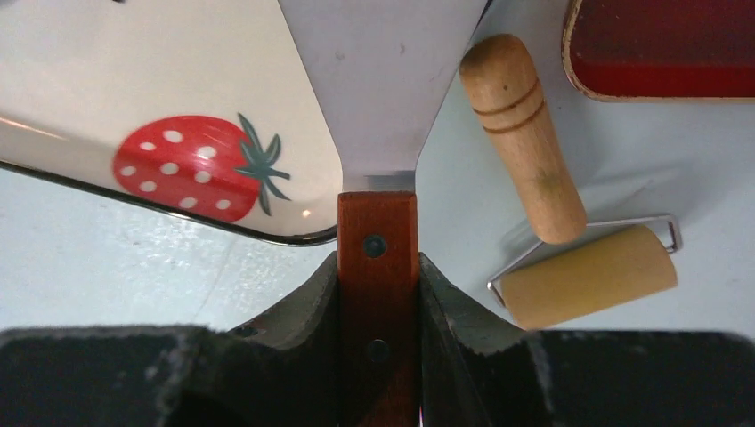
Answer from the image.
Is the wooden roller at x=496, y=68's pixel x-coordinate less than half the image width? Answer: No.
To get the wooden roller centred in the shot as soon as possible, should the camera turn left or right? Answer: Right.
